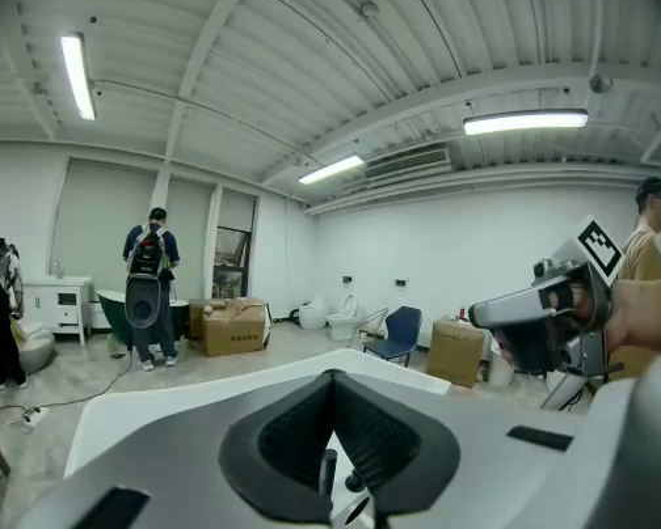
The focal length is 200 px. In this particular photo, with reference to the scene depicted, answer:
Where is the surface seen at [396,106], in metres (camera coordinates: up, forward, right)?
(1.554, 1.613, 0.641)

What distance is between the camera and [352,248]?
156.85 inches

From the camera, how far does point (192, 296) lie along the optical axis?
2963 millimetres

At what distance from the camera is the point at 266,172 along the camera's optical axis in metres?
3.361

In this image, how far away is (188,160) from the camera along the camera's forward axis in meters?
2.534

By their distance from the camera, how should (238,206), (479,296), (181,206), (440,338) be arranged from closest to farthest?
(440,338) < (479,296) < (181,206) < (238,206)

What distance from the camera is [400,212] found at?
334.0cm

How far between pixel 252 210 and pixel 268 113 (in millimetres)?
2126

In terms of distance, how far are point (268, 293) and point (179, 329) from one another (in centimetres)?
186.4

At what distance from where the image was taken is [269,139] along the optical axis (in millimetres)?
2457

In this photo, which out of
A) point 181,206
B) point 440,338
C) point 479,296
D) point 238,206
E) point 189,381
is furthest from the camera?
point 238,206

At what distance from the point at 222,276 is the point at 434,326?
358.5cm

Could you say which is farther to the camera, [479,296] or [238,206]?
[238,206]

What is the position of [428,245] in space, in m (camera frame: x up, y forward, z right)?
(0.318, 2.965, 1.554)

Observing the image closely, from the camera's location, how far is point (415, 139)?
2177mm

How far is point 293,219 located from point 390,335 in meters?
3.244

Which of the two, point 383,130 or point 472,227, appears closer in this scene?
point 383,130

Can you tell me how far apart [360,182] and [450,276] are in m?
2.196

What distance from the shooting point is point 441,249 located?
2813mm

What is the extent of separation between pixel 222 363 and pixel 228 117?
8.966 ft

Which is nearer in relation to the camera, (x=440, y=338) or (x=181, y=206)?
(x=440, y=338)

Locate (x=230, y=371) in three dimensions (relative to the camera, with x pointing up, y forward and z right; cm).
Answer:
(-112.4, 178.3, -107.0)

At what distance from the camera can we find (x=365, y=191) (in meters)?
3.307
